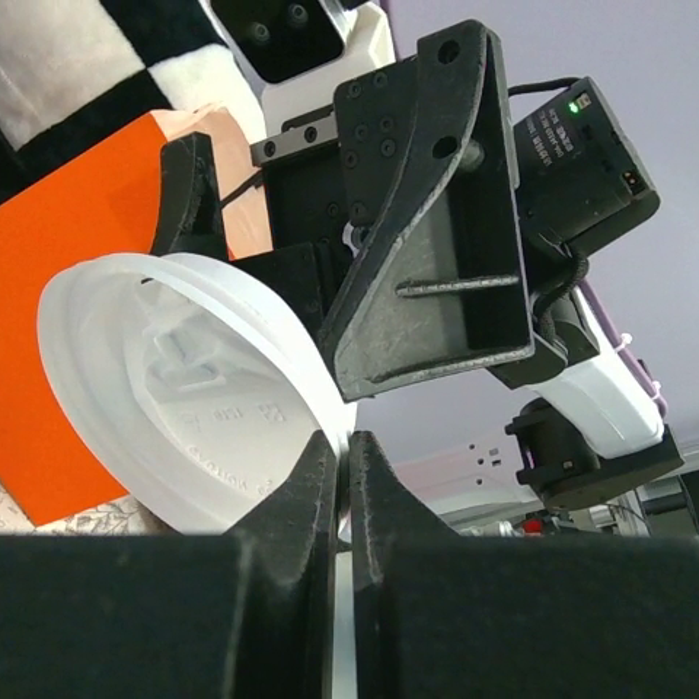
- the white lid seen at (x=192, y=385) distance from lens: 16.7 centimeters
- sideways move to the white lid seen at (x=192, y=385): 4.2 centimeters left
